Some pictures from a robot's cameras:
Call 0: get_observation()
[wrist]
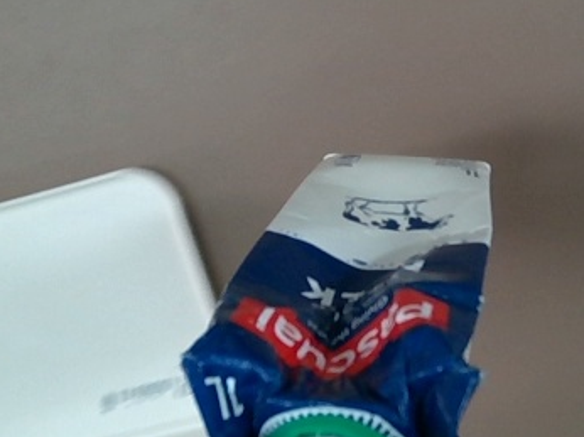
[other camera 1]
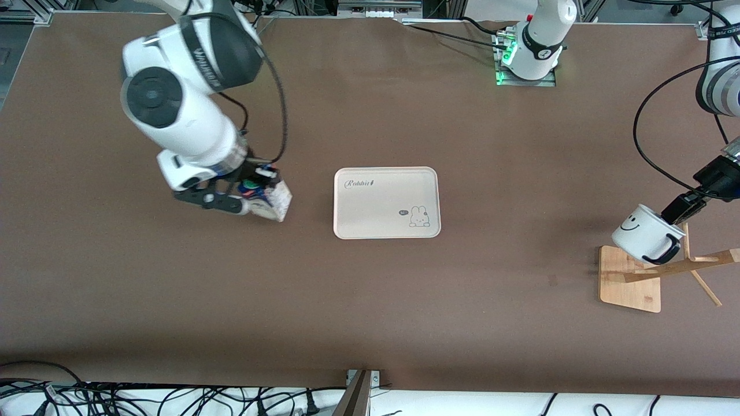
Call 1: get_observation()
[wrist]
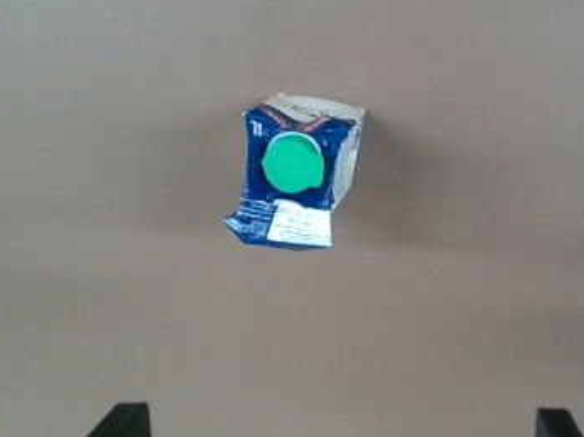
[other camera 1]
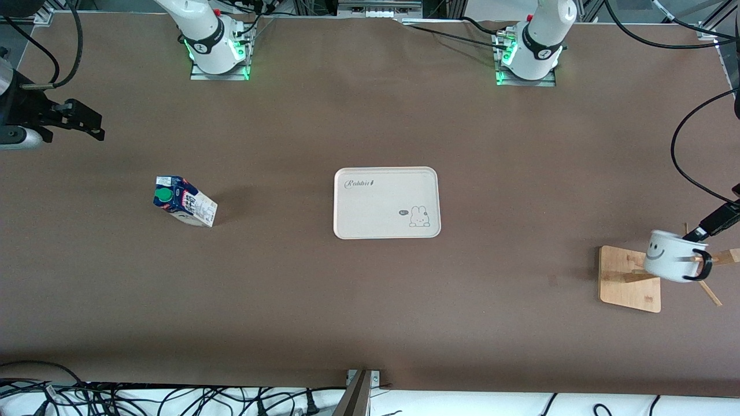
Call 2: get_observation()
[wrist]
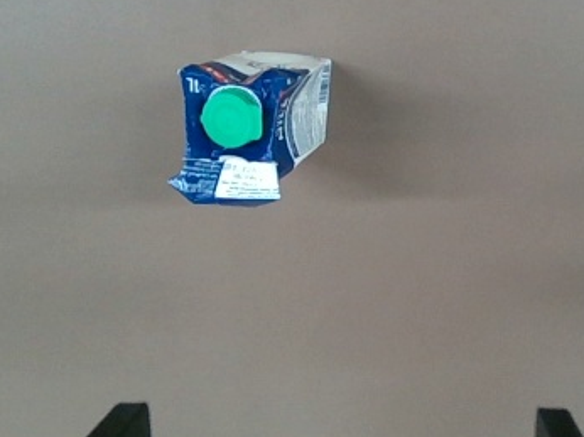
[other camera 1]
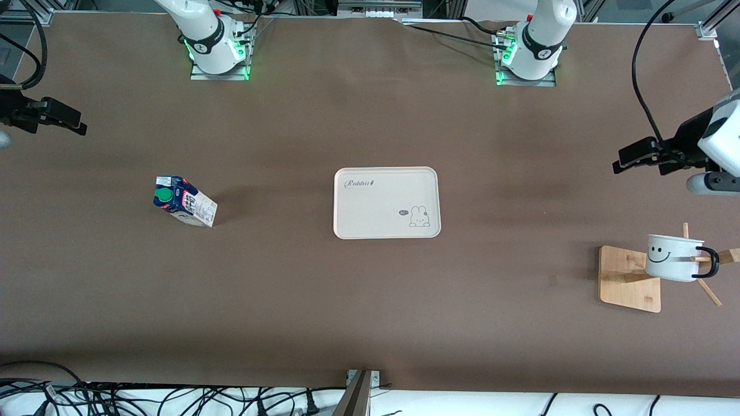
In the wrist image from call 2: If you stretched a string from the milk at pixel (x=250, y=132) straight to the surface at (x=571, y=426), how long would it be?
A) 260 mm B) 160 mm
A

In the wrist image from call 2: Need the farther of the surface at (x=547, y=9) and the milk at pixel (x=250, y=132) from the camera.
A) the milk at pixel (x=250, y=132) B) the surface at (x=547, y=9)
B

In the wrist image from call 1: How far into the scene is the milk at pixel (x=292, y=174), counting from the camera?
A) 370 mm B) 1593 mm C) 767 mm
A

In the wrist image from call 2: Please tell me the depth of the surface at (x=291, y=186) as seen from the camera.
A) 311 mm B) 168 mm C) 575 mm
C

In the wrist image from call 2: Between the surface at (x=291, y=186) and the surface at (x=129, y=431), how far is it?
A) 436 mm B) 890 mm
A

